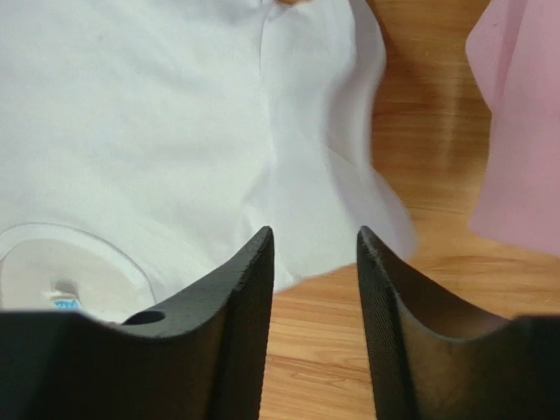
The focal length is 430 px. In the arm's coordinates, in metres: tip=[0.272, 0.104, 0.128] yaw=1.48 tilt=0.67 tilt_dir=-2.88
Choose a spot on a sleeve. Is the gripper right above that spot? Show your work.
Sleeve: at (329, 138)
Where the gripper would land: (368, 162)
Error right in the image ≈ -0.020 m
Error up in the image ≈ 0.014 m
Image right, in the arm's axes = (cos(yaw), sin(yaw)) = (cos(1.48), sin(1.48)) = (0.091, 0.996)
Image up, in the arm's axes = (-sin(yaw), cos(yaw)) = (-0.996, 0.091)
Move = error right · image right + error up · image up = -0.020 · (0.091, 0.996) + 0.014 · (-0.996, 0.091) = (-0.016, -0.019) m
New position = tip + move = (0.272, 0.104) + (-0.016, -0.019) = (0.256, 0.085) m
Length of the move = √((-0.016)² + (-0.019)²) = 0.025 m
Lined up (within 0.02 m)? 0.025 ≥ 0.02, so no
